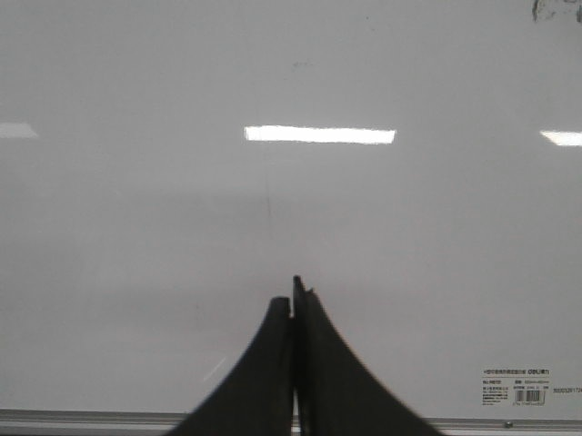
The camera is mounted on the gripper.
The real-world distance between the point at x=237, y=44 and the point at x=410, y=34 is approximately 0.116 m.
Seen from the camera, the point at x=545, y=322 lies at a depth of 0.324 m.
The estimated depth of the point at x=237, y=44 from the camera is 0.299 m.
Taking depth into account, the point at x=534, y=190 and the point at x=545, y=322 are 0.096 m apart.
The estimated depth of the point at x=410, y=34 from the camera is 0.301 m.
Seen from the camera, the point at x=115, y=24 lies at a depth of 0.296 m.
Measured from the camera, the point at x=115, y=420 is 0.325 m away.
